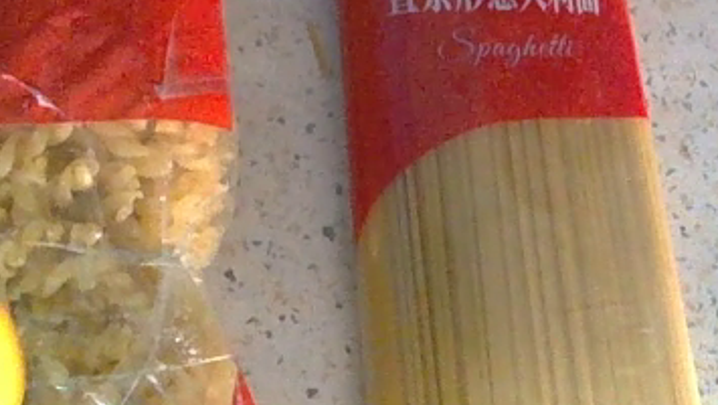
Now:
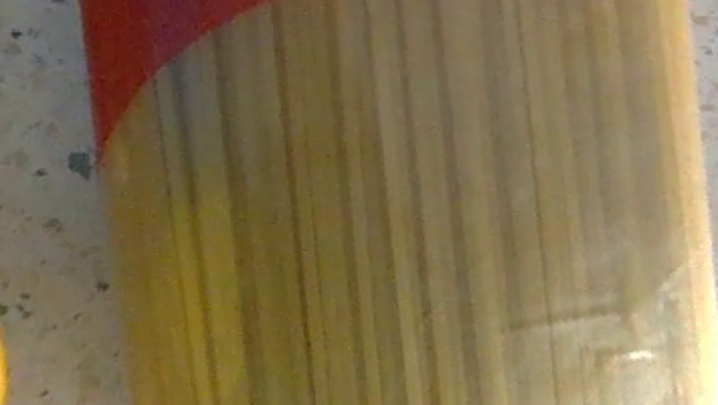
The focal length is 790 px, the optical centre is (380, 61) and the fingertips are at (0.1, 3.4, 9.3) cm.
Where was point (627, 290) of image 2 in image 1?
[639, 293]
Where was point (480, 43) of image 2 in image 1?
[561, 160]
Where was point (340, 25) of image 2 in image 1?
[495, 148]
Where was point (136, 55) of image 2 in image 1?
[390, 163]
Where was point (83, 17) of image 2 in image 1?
[355, 144]
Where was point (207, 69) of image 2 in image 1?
[431, 170]
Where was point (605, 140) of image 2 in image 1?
[622, 212]
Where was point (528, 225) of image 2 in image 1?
[589, 254]
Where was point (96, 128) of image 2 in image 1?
[355, 206]
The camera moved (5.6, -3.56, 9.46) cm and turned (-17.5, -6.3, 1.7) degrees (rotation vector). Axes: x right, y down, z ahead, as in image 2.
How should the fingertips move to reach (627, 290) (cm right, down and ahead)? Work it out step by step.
In image 1: (639, 293)
Lens distortion: small
Without the rotation = (639, 293) rotated by (17.5, 6.3, -1.7) degrees = (730, 41)
Disparity in y = 41 - 290 = -249 px
Pixels from centre = 41 - 61 = -20 px
Depth = (focal length × move down - pixels from centre × move ahead) / disparity = (790 × (-3.56) - (-20) × 9.46) / (-249) = (-2812.4 - (-189.2)) / (-249) = -2623.2 / (-249) = 10.5 cm
Right of the camera = (x - centre x) × depth / focal length = (627 - 380) × 10.5 / 790 = 3.3 cm
Down from the camera = (y - centre y) × depth / focal length = (290 - 61) × 10.5 / 790 = 3.0 cm
Offset = (right, down, depth) - fingertips = (3.3, 3.0, 10.5) - (0.1, 3.4, 9.3) = (3.2, -0.4, 1.2) cm
If I closed now, would that point be between the fingertips? maybe
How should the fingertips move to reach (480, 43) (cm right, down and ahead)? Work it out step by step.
In image 1: (561, 160)
Lens distortion: small
Without the rotation = (561, 160) rotated by (17.5, 6.3, -1.7) degrees = (657, -91)
Disparity in x = 657 - 480 = 177 px
Pixels from centre = 657 - 380 = 277 px
Depth = (focal length × move right - pixels from centre × move ahead) / disparity = (790 × 5.6 - 277 × 9.46) / 177 = (4424 - 2620.42) / 177 = 1803.58 / 177 = 10.2 cm
Right of the camera = (x - centre x) × depth / focal length = (480 - 380) × 10.2 / 790 = 1.3 cm
Down from the camera = (y - centre y) × depth / focal length = (43 - 61) × 10.2 / 790 = -0.2 cm
Offset = (right, down, depth) - fingertips = (1.3, -0.2, 10.2) - (0.1, 3.4, 9.3) = (1.2, -3.6, 0.9) cm
If I closed now, would that point be between the fingertips? no
